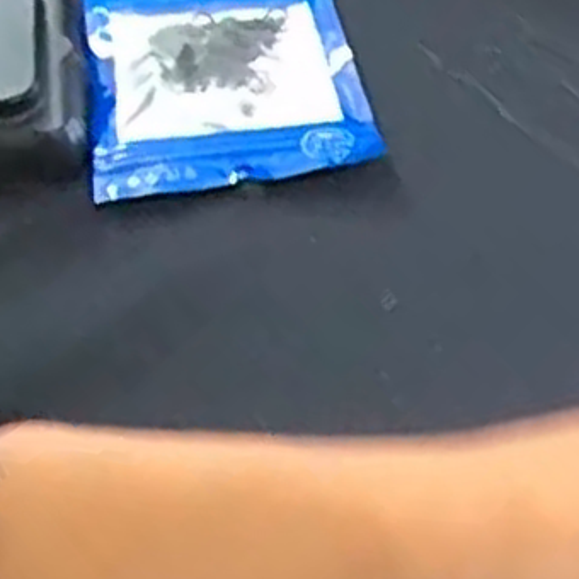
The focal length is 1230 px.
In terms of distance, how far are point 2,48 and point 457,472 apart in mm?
312

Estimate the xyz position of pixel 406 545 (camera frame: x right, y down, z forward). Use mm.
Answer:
(17, 36, 177)

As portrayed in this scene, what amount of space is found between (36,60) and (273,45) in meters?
0.096

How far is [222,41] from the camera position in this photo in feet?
1.590

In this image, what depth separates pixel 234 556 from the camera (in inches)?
7.93

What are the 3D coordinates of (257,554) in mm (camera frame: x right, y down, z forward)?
(-5, 42, 199)

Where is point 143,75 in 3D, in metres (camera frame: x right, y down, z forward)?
(-0.056, -0.082, 0.468)

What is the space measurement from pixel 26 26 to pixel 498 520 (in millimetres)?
337

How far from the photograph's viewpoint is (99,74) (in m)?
0.462

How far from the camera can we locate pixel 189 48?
0.477 m

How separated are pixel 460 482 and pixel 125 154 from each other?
28.5 centimetres

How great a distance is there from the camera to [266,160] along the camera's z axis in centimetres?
42.3

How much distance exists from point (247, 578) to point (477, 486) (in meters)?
0.049

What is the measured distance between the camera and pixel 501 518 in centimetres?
16.6

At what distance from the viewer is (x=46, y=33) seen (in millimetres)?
454

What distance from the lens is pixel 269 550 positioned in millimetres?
197

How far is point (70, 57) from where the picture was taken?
45.7cm
